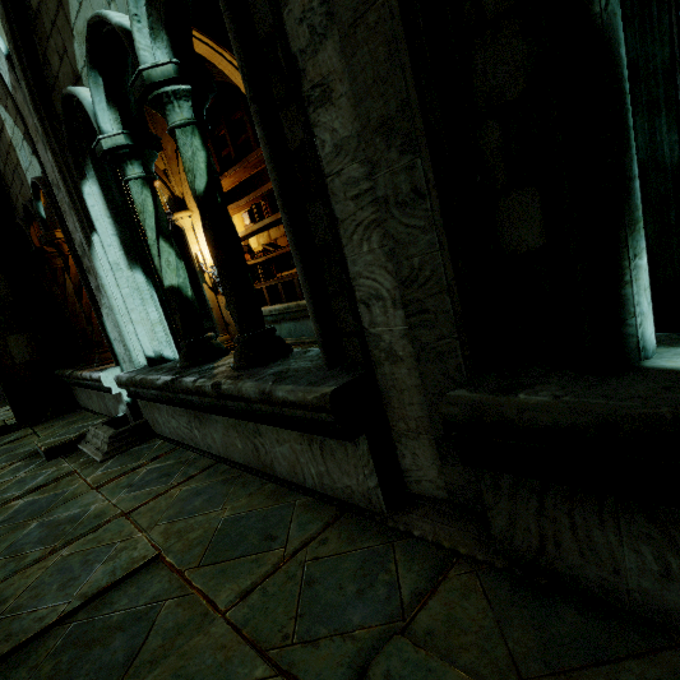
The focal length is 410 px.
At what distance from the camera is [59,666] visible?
1.77 m

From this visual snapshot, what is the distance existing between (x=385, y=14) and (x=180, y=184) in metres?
8.95

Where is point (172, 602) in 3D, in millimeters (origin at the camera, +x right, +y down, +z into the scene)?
(-784, 1244, 1947)

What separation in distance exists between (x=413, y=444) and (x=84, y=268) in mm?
4496

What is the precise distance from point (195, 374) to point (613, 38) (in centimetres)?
291

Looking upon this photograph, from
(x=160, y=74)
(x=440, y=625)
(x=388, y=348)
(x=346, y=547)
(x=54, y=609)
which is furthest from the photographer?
(x=160, y=74)

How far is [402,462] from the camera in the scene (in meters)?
1.92

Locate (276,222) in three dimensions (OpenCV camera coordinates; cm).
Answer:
(-120, -223, 793)

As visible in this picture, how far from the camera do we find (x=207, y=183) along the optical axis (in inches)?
104

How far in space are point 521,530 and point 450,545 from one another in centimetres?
36

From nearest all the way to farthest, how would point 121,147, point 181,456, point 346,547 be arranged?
point 346,547, point 121,147, point 181,456

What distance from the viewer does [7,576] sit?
2.54m

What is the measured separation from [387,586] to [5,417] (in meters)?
9.78

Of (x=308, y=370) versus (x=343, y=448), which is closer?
(x=343, y=448)

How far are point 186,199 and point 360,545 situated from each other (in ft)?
29.4

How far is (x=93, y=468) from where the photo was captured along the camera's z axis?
4.02m

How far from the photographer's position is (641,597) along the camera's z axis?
3.82 feet

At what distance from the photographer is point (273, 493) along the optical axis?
103 inches

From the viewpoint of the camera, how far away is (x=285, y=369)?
243 centimetres

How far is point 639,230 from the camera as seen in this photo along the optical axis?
112cm

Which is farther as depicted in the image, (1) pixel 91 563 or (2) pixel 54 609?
(1) pixel 91 563

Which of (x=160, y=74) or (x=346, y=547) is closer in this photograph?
(x=346, y=547)

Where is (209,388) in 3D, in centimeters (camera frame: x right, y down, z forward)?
(-82, 31, 265)
